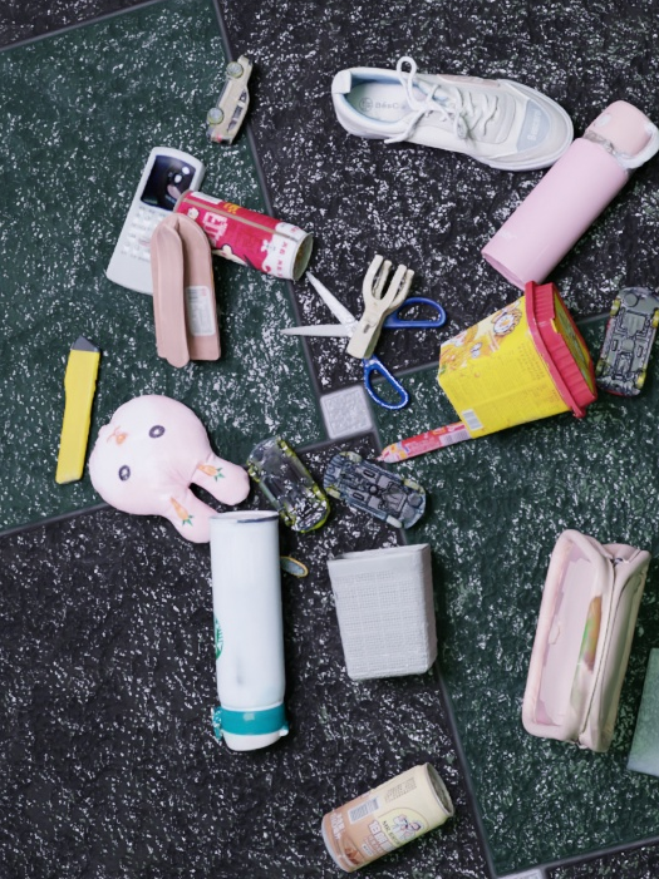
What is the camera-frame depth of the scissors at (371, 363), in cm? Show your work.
Edge pixels: (282, 332), (406, 389)
Physical size across the view ≈ 13.6 cm
Size in pixels = √((406 - 282)² + (389 - 332)²) = 136 px
Focal length ≈ 1150 px
Distance from the camera = focal length × physical size / size in pixels = 1150 × 13.6 / 136 = 115.0 cm
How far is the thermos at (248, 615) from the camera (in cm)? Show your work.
Edge pixels: (246, 510), (251, 751)
Physical size across the view ≈ 23.1 cm
Size in pixels = √((251 - 246)² + (751 - 510)²) = 241 px
Distance from the camera = focal length × physical size / size in pixels = 1150 × 23.1 / 241 = 110.2 cm
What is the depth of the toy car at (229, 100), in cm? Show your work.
Edge pixels: (249, 58), (215, 142)
Physical size across the view ≈ 9.2 cm
Size in pixels = √((249 - 215)² + (142 - 58)²) = 91 px
Distance from the camera = focal length × physical size / size in pixels = 1150 × 9.2 / 91 = 116.3 cm
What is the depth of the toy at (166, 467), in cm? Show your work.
Edge pixels: (121, 404), (235, 505)
Physical size across the view ≈ 15.0 cm
Size in pixels = √((235 - 121)² + (505 - 404)²) = 152 px
Distance from the camera = focal length × physical size / size in pixels = 1150 × 15.0 / 152 = 113.5 cm
